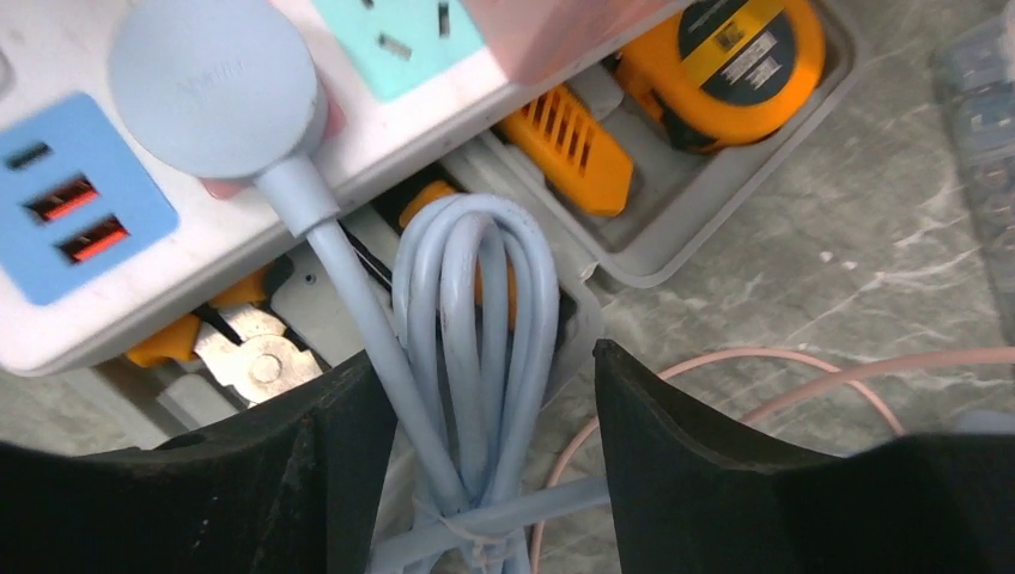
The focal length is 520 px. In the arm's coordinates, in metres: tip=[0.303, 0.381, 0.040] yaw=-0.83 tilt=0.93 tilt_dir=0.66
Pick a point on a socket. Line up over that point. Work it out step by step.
Socket: at (86, 209)
Going straight down, the gripper lands at: (496, 349)
Offset right in the picture ≈ -0.088 m
Offset up in the picture ≈ 0.032 m
Picture right, in the arm's axes = (cos(yaw), sin(yaw)) = (cos(-0.83), sin(-0.83)) = (0.675, -0.738)
Picture up, in the arm's axes = (-sin(yaw), cos(yaw)) = (0.738, 0.675)
Move = offset right × picture right + offset up × picture up = -0.088 × (0.675, -0.738) + 0.032 × (0.738, 0.675) = (-0.036, 0.087) m
Target = tip + move = (0.303, 0.381) + (-0.036, 0.087) = (0.267, 0.468) m
Distance to move = √((-0.036)² + 0.087²) = 0.094 m
Already lined up (within 0.02 m)? 0.094 ≥ 0.02, so no
